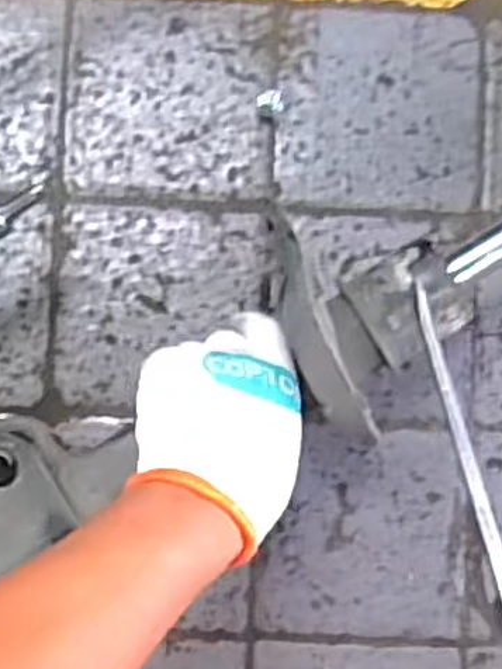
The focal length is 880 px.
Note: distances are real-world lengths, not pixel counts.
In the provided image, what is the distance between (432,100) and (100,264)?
27.5 centimetres

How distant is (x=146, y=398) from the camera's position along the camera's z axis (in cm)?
48.2

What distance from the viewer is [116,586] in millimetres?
368

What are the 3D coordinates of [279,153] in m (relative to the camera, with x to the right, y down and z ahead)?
(0.020, -0.132, 0.657)

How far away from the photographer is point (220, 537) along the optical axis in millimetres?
421

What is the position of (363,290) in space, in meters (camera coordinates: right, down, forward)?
(0.068, -0.026, 0.536)

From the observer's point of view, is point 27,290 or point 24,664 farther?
point 27,290

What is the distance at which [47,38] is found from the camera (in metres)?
0.660

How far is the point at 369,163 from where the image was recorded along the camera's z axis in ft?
2.170

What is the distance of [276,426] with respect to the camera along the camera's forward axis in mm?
485

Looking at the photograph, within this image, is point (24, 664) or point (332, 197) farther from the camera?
point (332, 197)

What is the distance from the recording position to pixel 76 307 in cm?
63.5

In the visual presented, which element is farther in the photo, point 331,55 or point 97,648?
point 331,55

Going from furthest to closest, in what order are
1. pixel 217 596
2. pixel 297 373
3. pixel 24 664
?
pixel 217 596 → pixel 297 373 → pixel 24 664

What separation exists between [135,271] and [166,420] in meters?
0.194

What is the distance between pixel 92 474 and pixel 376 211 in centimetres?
28.4

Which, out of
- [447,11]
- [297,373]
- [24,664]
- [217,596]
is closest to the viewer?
[24,664]

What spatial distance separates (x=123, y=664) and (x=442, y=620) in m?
0.326

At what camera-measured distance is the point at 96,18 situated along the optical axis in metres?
0.664

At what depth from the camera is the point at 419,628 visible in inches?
24.38

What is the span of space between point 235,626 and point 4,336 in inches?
10.44

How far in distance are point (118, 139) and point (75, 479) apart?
255 mm

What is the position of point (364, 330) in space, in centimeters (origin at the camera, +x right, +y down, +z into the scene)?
(6.8, -0.2, 53.0)
